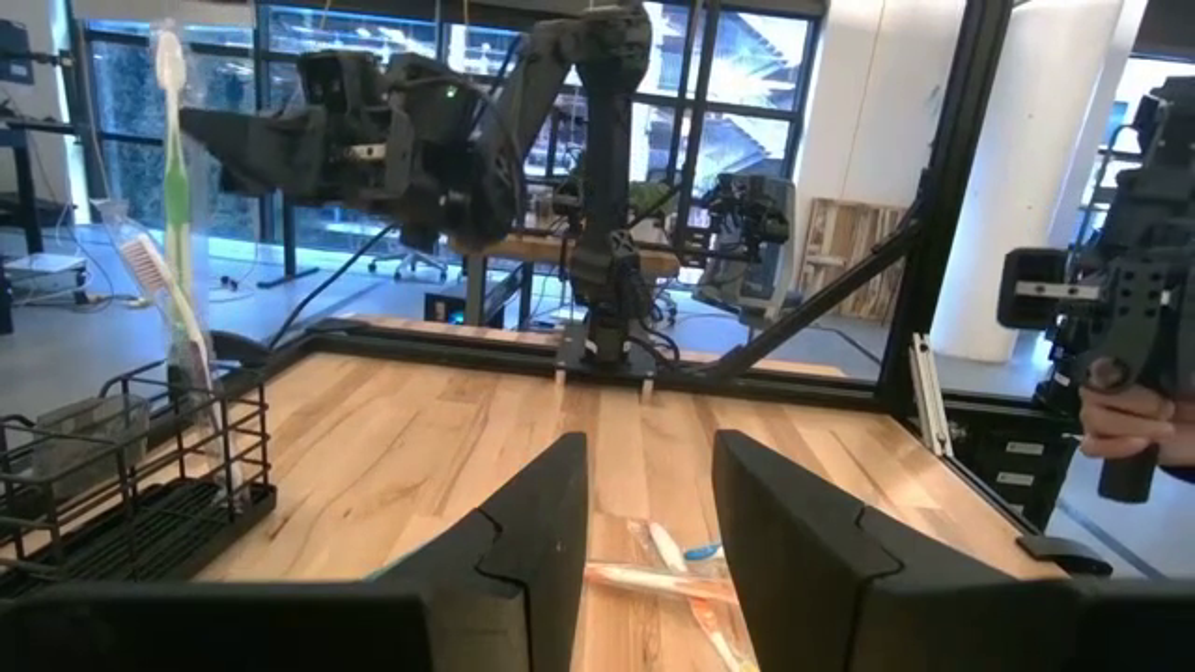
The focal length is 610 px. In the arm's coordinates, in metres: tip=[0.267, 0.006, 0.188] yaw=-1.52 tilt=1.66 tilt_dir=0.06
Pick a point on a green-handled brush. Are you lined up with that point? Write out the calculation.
Green-handled brush: pixel (174, 208)
Where the gripper would land if lowered straight down: below the picture
Error right in the picture ~ -0.265 m
Error up in the picture ~ 0.258 m
Picture right, in the arm's axes = (cos(yaw), sin(yaw)) = (cos(-1.52), sin(-1.52)) = (0.051, -0.999)
Picture up, in the arm's axes = (-sin(yaw), cos(yaw)) = (0.999, 0.051)
Move = error right * picture right + error up * picture up = -0.265 * (0.051, -0.999) + 0.258 * (0.999, 0.051) = (0.244, 0.278) m
Goal = tip + move = (0.267, 0.006) + (0.244, 0.278) = (0.511, 0.284) m
Length of the move = sqrt(0.244**2 + 0.278**2) = 0.370 m
Lined up (within 0.02 m)? 0.370 >= 0.02, so no
